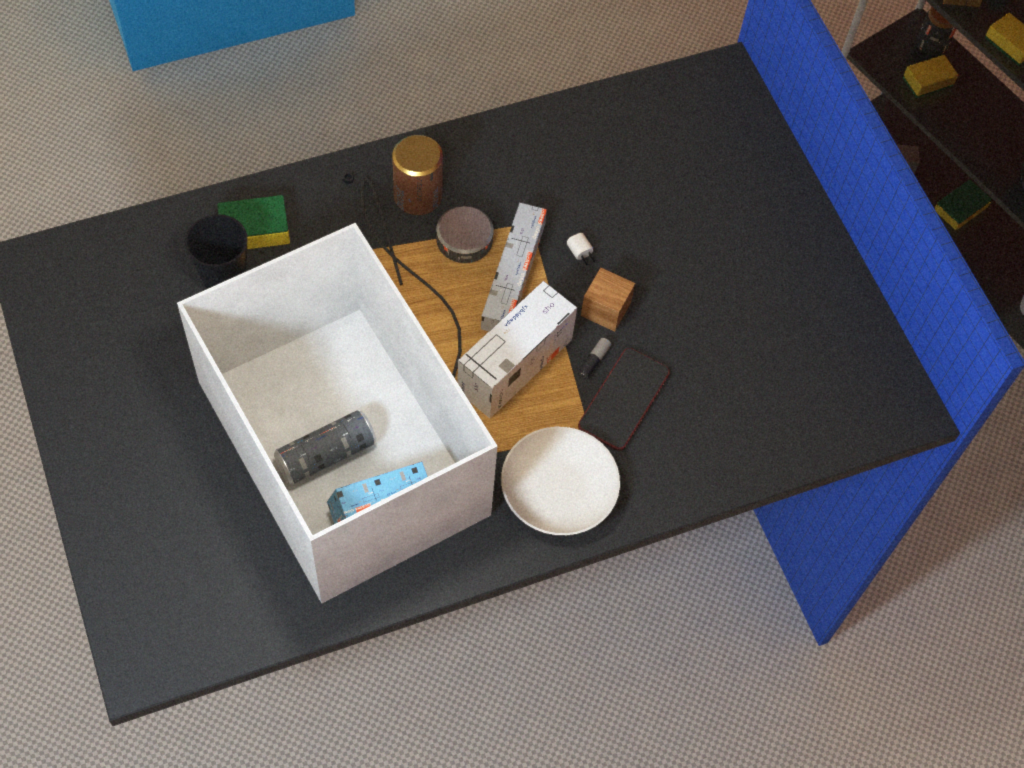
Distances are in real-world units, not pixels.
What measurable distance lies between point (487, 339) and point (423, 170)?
290 mm

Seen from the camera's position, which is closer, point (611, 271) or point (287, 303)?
point (287, 303)

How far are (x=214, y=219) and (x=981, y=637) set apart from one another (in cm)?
176.3

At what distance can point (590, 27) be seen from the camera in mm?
3756

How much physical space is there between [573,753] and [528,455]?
972 millimetres

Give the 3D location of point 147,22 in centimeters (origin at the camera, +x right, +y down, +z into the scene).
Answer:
(-82.3, -81.6, 350.3)

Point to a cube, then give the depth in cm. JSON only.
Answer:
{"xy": [607, 299], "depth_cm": 224.0}

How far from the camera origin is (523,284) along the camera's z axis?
2275 mm

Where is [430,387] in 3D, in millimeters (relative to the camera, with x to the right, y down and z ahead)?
(-110, 5, 2095)

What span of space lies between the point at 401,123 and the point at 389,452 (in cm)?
159.3

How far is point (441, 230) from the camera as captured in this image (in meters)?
2.305

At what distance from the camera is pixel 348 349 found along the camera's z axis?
2.239m

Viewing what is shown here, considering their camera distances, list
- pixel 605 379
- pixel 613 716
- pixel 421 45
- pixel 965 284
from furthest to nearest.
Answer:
pixel 421 45
pixel 613 716
pixel 605 379
pixel 965 284

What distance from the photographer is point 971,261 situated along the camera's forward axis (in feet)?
11.399

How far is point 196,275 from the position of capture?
2291mm

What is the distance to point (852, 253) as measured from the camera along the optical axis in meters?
2.365

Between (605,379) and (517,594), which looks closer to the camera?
(605,379)

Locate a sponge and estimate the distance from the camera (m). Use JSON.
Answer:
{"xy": [260, 219], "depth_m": 2.295}

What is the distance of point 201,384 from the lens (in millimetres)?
2188
